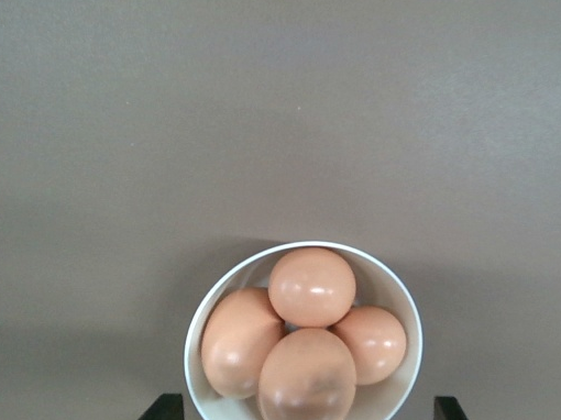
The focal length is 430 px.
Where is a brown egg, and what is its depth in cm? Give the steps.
Location: (311, 280)
Opposite edges: (268, 287), (355, 287)
Size in the image = 355 - 268 = 87 px
True size: about 4.3 cm
Depth = focal length * true size / size in the image = 430 * 4.3 / 87 = 21.3 cm
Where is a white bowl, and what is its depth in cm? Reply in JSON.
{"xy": [233, 419], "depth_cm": 21.8}
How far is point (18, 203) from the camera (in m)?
0.21
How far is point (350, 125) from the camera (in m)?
0.24
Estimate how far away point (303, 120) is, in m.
0.23
